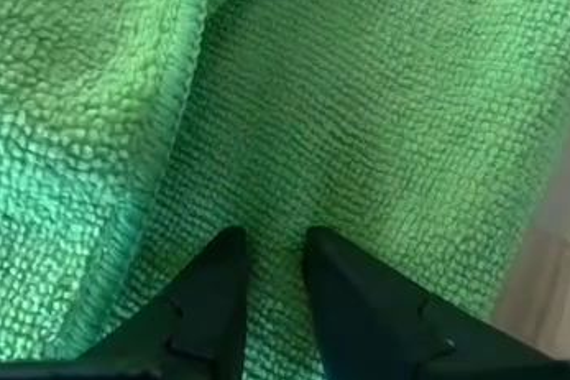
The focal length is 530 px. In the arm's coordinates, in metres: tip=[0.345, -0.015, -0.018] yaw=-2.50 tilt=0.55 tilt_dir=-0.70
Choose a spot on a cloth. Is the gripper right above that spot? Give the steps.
Cloth: at (271, 255)
Spot straight below the gripper: (286, 253)
Gap right in the image: about -0.003 m
Gap up in the image: about 0.000 m
Image right, in the arm's axes = (cos(yaw), sin(yaw)) = (cos(-2.50), sin(-2.50)) = (-0.801, -0.598)
Image up, in the arm's axes = (-sin(yaw), cos(yaw)) = (0.598, -0.801)
Move = gap right * image right + gap up * image up = -0.003 * (-0.801, -0.598) + 0.000 * (0.598, -0.801) = (0.002, 0.002) m
Goal = tip + move = (0.345, -0.015) + (0.002, 0.002) = (0.347, -0.013) m
Length of the move = sqrt(0.002^2 + 0.002^2) = 0.003 m
Lined up (within 0.02 m)? 0.003 < 0.02, so yes
